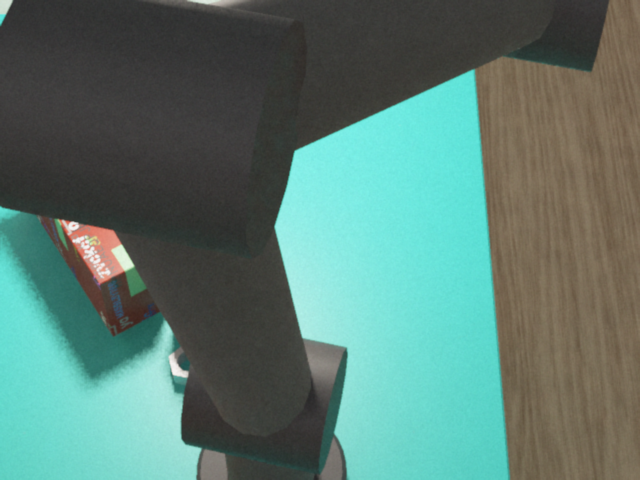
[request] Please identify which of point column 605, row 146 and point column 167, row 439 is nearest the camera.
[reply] point column 167, row 439
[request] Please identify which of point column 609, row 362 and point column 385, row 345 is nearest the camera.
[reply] point column 385, row 345
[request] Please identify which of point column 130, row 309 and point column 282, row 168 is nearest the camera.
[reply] point column 282, row 168
